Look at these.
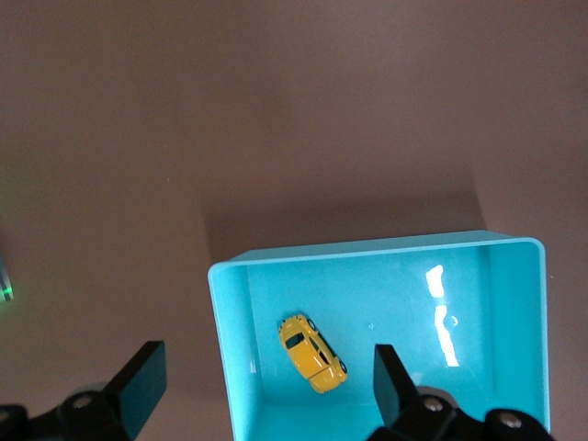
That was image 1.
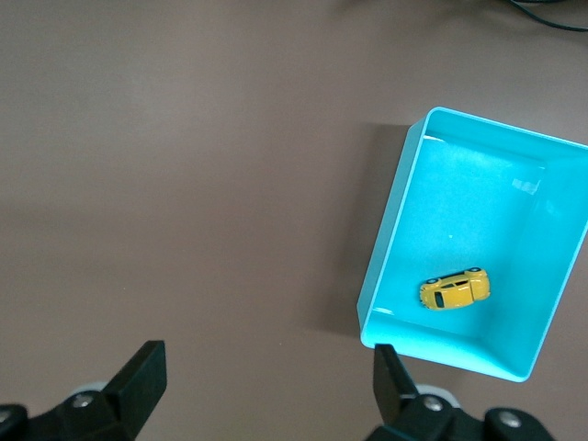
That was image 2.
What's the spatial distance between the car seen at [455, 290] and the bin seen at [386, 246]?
~15.6 cm
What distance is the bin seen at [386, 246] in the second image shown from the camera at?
~46.5 cm
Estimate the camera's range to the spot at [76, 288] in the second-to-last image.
~49.7 cm
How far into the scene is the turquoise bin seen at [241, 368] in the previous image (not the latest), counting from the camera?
~41.7 cm
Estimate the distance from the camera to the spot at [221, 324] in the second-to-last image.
~37.4 cm
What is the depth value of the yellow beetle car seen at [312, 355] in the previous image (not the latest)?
~43.5 cm
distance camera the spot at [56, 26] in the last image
~50.4 cm
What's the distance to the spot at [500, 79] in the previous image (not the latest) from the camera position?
~39.0 cm
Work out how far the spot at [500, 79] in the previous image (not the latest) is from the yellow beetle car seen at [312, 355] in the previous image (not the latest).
~38.4 cm
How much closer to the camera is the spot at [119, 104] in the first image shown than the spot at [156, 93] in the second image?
7.0 cm
